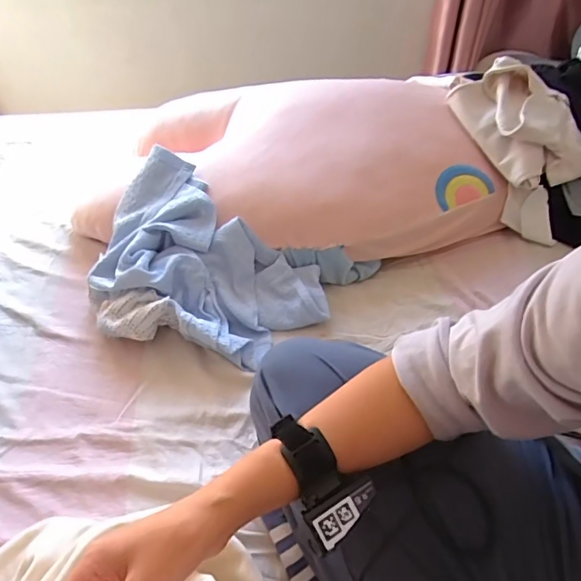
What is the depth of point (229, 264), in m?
0.629
